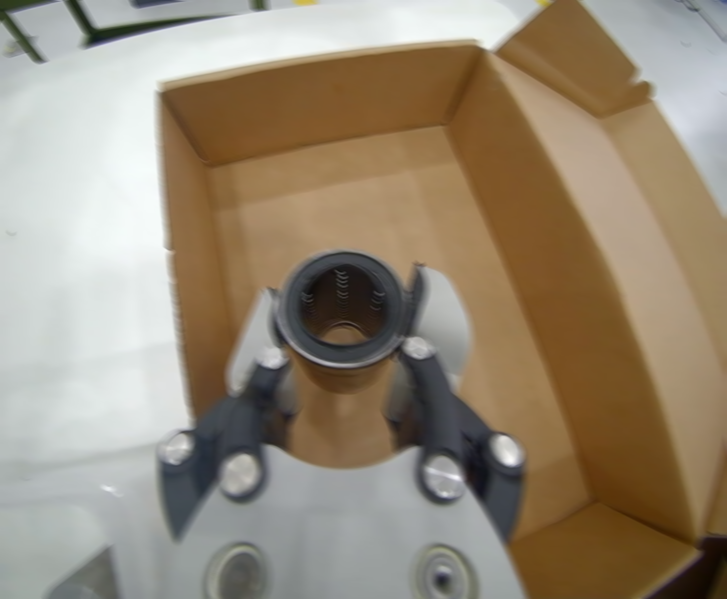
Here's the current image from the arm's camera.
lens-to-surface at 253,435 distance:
6.4 cm
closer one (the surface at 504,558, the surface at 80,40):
the surface at 504,558
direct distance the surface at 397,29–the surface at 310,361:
34.3 cm
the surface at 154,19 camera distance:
106.4 cm
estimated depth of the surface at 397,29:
26.3 cm
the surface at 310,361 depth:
9.8 cm
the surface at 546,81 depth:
19.5 cm
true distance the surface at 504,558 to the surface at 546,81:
28.7 cm
